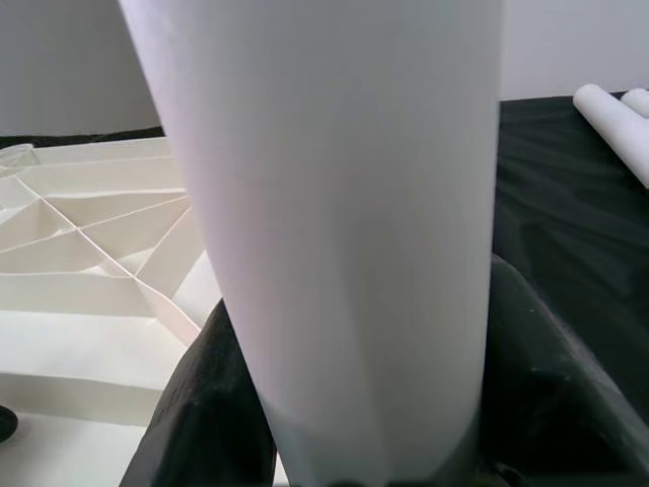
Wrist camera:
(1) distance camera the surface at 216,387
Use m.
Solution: around 0.058 m
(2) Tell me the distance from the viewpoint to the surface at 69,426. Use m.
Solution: around 0.208 m
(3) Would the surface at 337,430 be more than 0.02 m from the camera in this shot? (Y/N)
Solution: Y
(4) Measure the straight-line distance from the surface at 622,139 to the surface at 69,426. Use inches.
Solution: around 17.6 in
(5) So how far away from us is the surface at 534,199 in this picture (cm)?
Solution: around 32.1 cm
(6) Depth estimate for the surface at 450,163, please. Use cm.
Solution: around 5.2 cm
